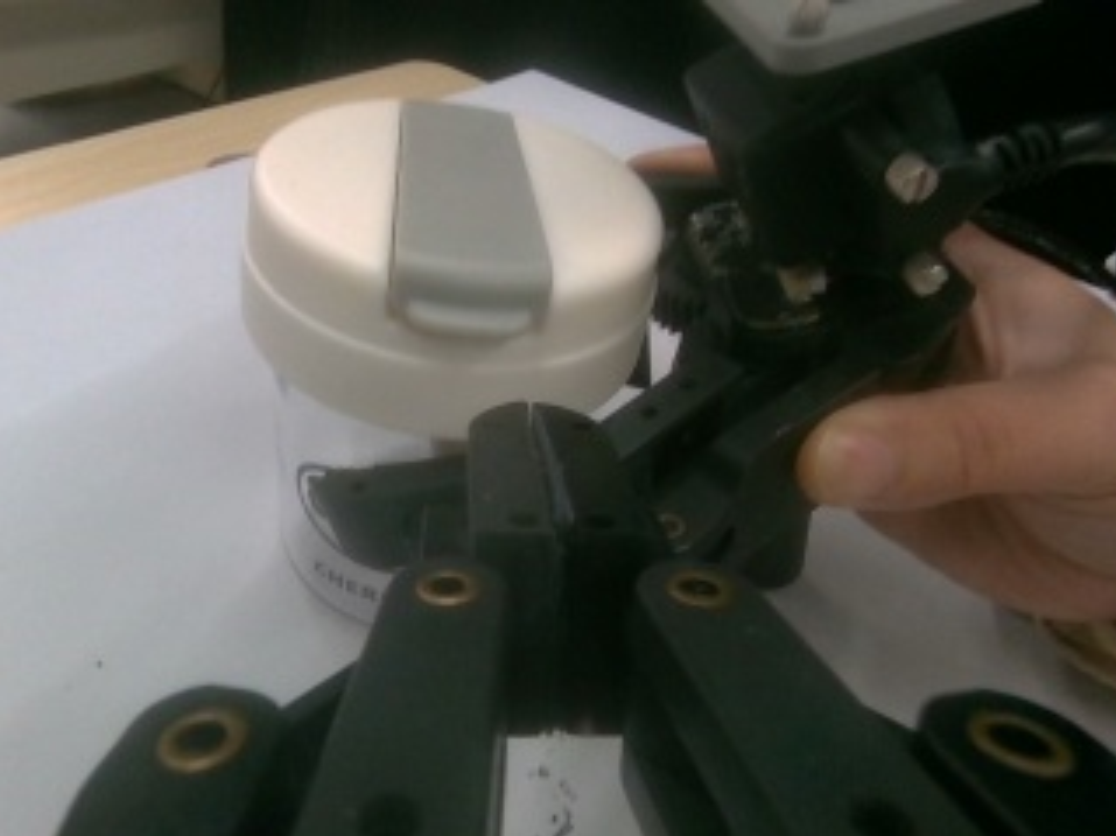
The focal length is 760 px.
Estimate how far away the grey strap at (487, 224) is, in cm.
12.9
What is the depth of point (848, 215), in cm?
12.9
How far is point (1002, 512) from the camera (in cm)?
16.2
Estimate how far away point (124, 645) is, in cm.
19.0
